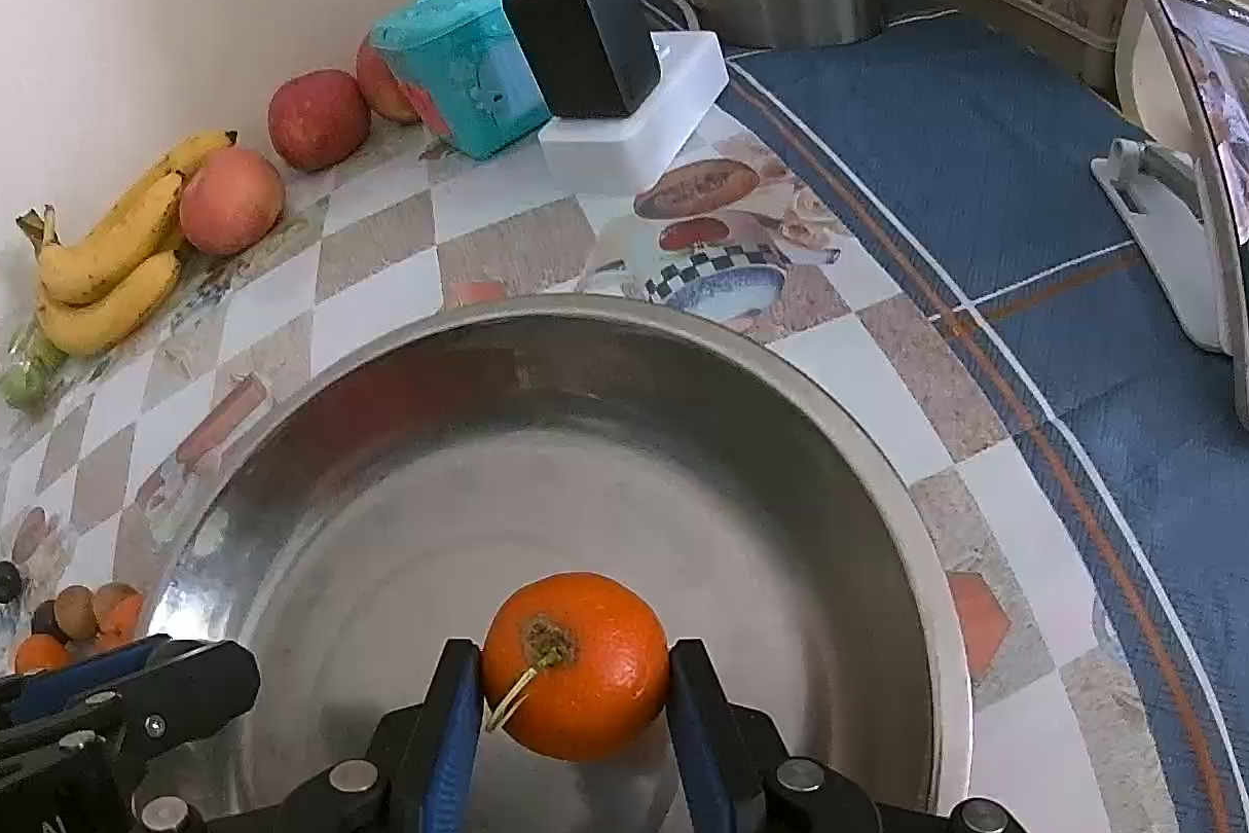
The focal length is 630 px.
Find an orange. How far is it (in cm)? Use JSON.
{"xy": [576, 677], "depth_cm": 10.5}
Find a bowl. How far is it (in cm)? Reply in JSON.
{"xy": [571, 324], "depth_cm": 17.6}
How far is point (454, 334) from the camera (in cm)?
18.9
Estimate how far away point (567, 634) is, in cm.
10.8
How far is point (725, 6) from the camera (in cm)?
28.0
